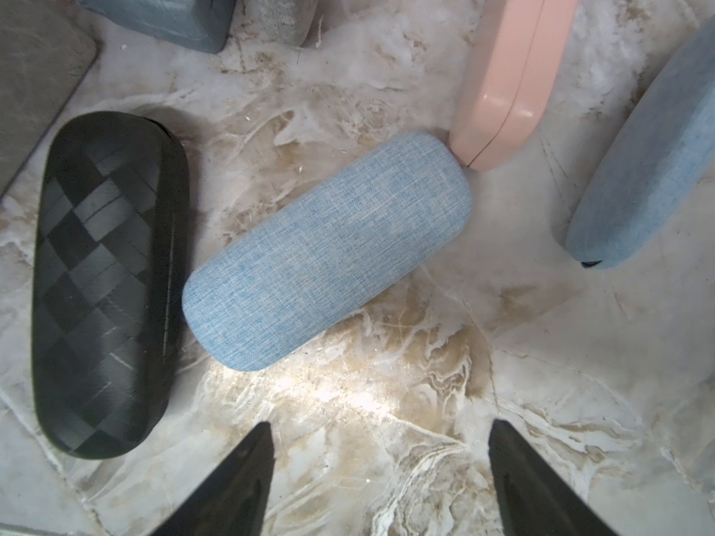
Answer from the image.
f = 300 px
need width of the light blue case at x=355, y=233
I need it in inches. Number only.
2.3

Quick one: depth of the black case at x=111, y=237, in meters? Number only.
0.139

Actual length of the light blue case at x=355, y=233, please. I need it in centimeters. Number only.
15.6

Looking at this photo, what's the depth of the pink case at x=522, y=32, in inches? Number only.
4.8

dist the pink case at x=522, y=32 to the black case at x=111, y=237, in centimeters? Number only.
19.7

